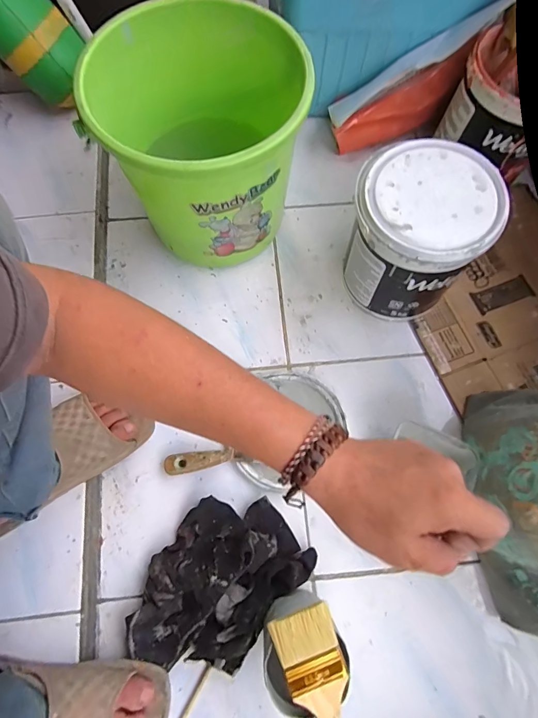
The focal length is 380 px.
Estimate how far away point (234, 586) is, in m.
0.464
